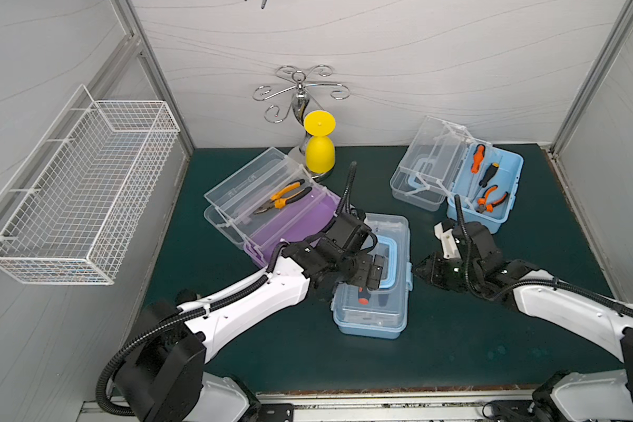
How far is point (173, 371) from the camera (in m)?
0.413
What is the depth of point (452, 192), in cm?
103.4
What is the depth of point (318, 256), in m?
0.608
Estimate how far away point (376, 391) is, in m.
0.795
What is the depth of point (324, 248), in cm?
65.2
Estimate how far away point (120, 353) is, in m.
0.410
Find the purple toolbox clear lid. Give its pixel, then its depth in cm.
(263, 193), 98.8 cm
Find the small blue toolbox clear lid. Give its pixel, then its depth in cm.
(429, 174), 103.9 cm
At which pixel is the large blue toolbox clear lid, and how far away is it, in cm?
(358, 311), 80.5 cm
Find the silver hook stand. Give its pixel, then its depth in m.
(295, 98), 0.968 m
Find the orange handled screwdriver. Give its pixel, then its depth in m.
(480, 152), 1.101 m
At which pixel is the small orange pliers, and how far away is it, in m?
(481, 204), 1.090 m
